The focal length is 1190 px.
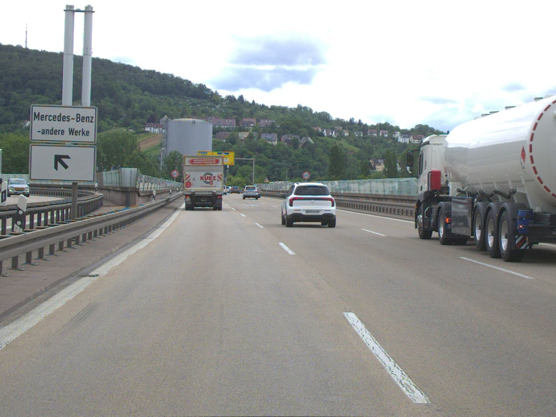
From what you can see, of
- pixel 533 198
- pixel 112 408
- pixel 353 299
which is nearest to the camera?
pixel 112 408

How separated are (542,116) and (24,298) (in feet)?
39.5

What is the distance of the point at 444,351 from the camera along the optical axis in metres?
11.3

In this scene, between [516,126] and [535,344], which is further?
[516,126]

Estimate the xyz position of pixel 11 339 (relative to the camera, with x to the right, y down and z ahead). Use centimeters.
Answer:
(-264, 129, 1178)

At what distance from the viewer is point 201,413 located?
8042 millimetres

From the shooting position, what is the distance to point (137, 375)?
9649mm

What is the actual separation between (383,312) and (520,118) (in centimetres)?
1206

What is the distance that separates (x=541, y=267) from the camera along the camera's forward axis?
23.0 metres

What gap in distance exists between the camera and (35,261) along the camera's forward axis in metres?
21.0

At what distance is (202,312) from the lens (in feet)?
46.9

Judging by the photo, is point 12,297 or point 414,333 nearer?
point 414,333

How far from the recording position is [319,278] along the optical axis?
19478mm

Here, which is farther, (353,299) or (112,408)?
(353,299)

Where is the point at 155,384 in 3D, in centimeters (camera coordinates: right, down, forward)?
(-96, 136, 929)

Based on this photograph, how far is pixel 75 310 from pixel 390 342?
4380 mm

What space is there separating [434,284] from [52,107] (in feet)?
44.0

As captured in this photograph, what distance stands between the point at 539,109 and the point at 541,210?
2537mm

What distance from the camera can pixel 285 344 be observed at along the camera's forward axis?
38.3 feet

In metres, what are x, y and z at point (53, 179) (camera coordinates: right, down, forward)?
(-5.44, -0.69, 28.81)

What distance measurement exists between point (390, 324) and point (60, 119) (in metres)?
17.1

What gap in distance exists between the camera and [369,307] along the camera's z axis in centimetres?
1509

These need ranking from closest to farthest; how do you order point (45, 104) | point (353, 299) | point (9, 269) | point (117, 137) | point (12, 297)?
point (12, 297)
point (353, 299)
point (9, 269)
point (117, 137)
point (45, 104)
